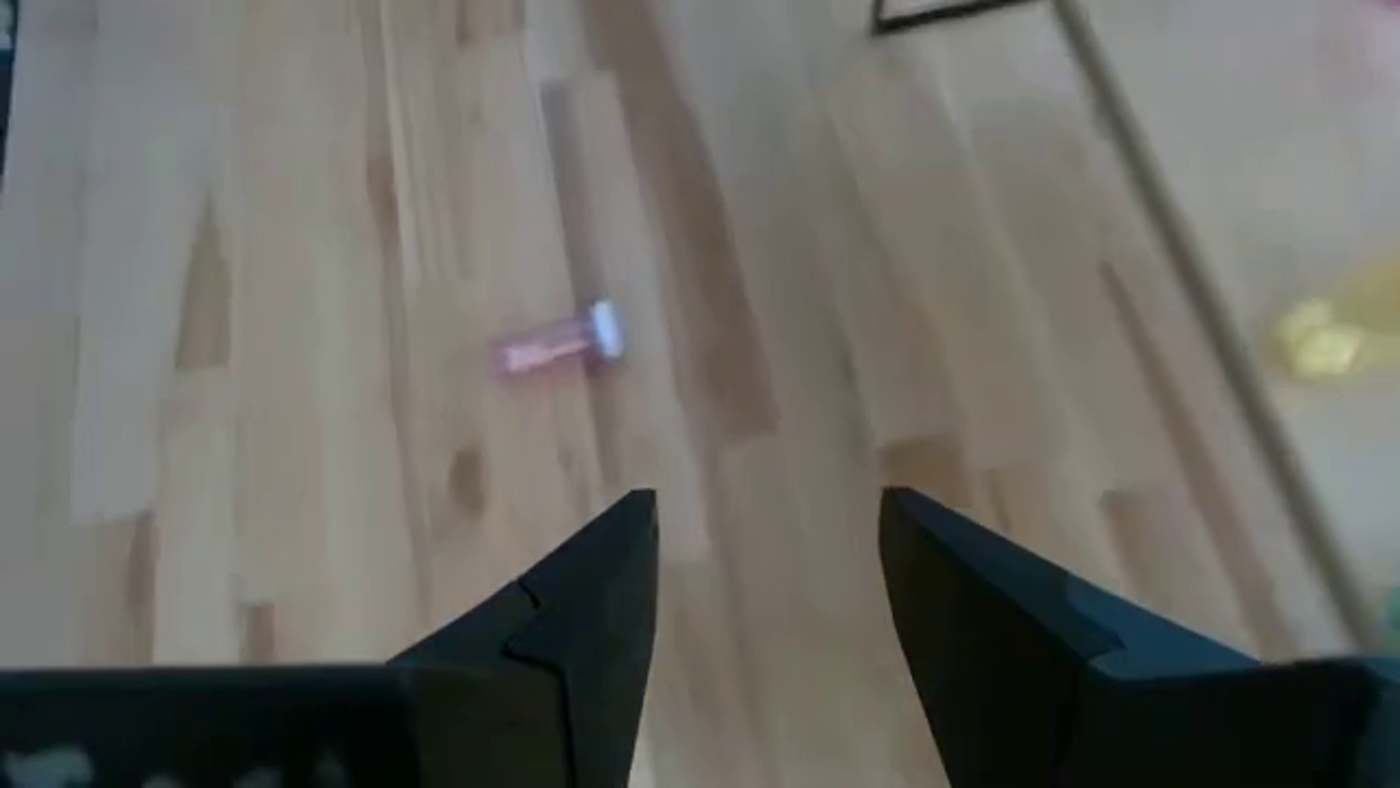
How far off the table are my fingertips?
8.8 inches
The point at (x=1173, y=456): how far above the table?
0.0 inches
